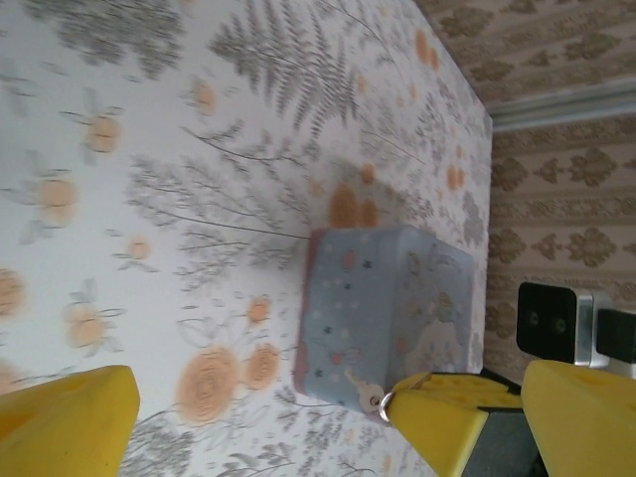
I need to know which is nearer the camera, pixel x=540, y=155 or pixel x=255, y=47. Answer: pixel x=255, y=47
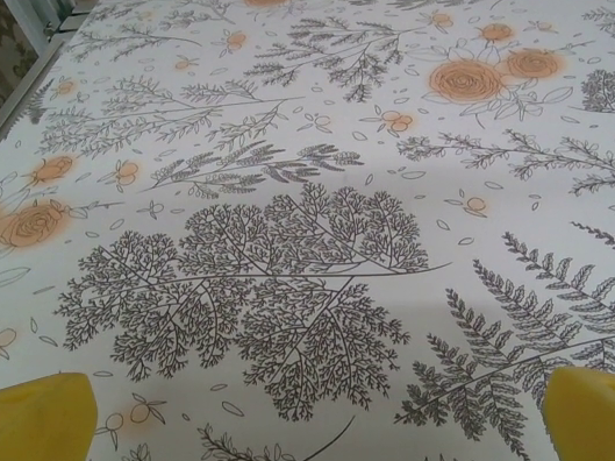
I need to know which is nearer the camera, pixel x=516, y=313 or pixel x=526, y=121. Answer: pixel x=516, y=313
